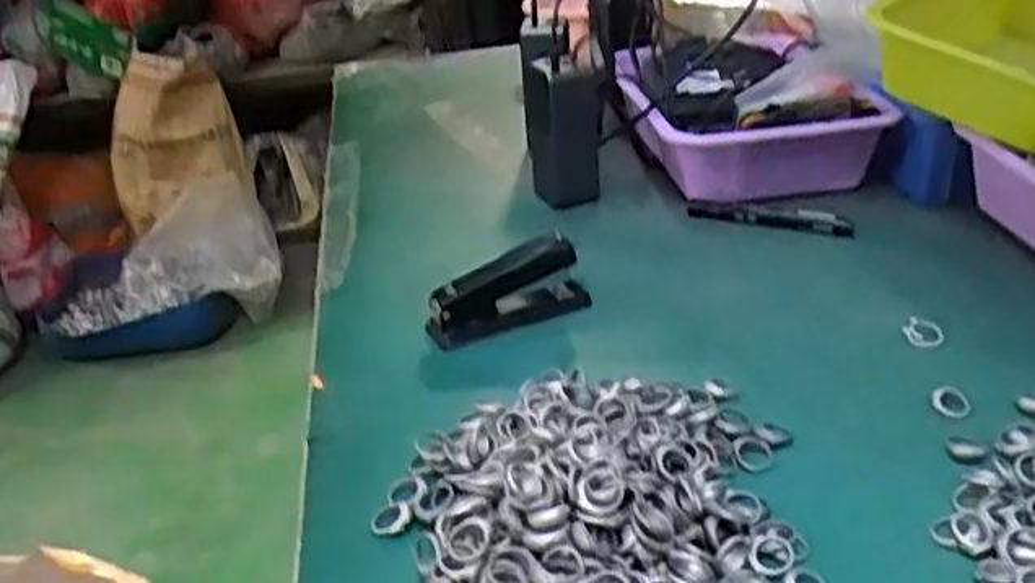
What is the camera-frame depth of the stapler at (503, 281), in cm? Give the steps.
Edge pixels: (425, 329), (577, 281)
Real size across the line of sight: about 12.0 cm
Size in the image = sqrt((577 - 425)^2 + (329 - 281)^2) = 159 px
Focal length: about 970 px
Distance = focal length * real size / size in the image = 970 * 12.0 / 159 = 73.2 cm
